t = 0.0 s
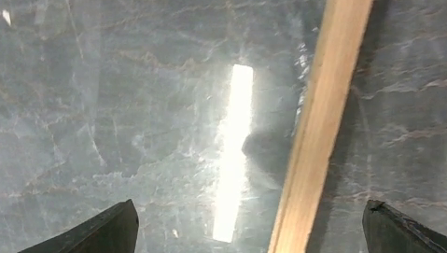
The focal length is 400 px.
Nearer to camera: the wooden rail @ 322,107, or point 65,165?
wooden rail @ 322,107
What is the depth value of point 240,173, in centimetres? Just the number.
21.7
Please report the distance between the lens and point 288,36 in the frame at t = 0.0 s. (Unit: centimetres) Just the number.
19.9
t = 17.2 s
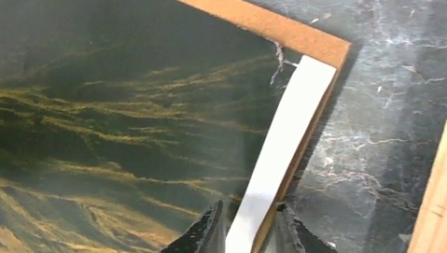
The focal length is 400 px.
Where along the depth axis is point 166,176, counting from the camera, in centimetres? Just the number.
17.8
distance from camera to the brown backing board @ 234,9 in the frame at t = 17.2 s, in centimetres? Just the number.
16.2
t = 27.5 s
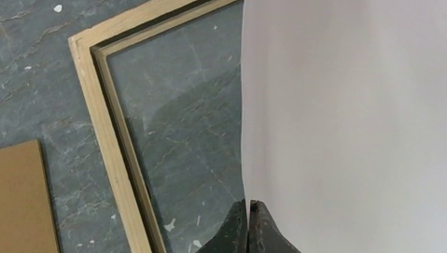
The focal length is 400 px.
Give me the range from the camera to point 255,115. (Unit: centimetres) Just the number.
28.1
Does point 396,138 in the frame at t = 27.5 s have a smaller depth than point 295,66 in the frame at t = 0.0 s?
nope
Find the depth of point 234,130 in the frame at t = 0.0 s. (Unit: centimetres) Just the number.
21.4
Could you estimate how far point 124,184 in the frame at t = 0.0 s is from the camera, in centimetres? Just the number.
24.1
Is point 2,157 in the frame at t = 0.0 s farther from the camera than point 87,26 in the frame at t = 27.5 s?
nope
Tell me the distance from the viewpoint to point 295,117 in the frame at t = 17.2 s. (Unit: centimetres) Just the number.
14.9
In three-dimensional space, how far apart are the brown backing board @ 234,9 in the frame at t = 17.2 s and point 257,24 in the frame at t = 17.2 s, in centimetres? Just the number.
1.2
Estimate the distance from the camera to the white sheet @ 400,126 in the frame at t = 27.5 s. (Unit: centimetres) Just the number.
26.4
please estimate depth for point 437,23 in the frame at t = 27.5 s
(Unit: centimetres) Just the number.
27.0
